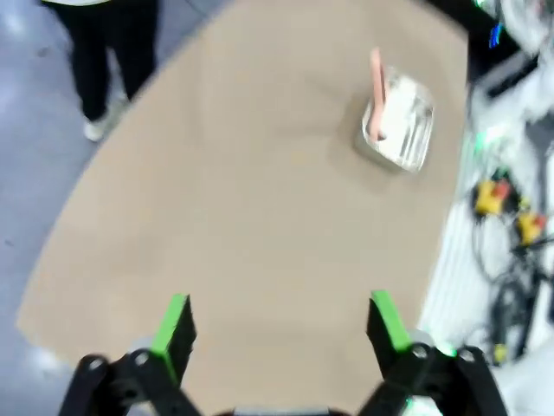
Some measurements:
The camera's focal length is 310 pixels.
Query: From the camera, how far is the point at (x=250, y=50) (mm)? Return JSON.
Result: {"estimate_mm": 535}
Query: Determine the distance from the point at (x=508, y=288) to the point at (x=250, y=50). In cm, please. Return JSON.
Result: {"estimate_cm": 90.6}
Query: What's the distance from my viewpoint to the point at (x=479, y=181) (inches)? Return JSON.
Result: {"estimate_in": 31.1}
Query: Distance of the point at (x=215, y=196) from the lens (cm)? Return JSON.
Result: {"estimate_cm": 45.8}
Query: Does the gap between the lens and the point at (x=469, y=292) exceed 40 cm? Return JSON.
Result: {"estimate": true}
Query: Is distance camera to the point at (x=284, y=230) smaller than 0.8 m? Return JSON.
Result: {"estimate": true}
